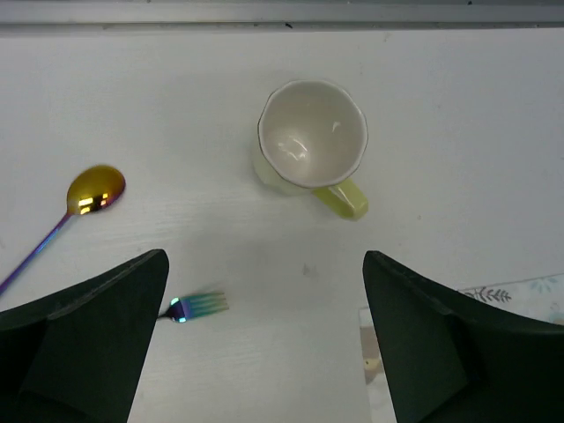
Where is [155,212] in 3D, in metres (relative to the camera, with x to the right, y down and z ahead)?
(-0.121, -0.004, 0.340)

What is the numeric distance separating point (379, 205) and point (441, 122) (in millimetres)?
127

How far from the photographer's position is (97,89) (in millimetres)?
336

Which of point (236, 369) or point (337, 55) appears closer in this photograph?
point (236, 369)

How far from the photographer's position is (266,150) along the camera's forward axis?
0.249 meters

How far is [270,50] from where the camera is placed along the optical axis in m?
0.367

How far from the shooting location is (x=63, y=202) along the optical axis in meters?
0.325

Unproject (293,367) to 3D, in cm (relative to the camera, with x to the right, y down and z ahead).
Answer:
(1.6, 15.7, 35.7)

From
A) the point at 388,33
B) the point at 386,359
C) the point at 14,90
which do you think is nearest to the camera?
the point at 386,359

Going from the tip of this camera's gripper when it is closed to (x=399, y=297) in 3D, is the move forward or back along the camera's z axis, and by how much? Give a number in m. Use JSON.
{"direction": "back", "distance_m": 0.045}

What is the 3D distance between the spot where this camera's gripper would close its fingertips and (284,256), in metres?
0.212

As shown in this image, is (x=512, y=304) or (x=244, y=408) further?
(x=512, y=304)

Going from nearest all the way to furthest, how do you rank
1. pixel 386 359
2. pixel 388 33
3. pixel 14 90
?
pixel 386 359, pixel 14 90, pixel 388 33

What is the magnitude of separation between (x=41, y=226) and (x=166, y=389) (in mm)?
196

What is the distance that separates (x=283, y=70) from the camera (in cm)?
36.9

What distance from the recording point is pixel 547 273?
1.354ft

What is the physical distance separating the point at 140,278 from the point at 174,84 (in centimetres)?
28.4

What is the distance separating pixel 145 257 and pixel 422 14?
439 mm

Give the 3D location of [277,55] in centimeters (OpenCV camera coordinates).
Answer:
(-0.1, -17.4, 36.9)

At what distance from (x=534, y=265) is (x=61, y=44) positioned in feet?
1.883

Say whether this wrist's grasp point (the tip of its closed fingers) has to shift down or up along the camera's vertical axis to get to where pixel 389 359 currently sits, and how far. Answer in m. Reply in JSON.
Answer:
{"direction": "down", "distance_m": 0.031}

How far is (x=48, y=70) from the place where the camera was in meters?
0.329

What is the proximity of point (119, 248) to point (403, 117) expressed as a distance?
0.334 meters

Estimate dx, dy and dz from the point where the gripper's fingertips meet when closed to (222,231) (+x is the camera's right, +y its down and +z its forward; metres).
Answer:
(-0.051, -0.003, 0.201)

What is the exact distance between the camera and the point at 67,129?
12.96 inches

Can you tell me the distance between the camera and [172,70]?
349 mm
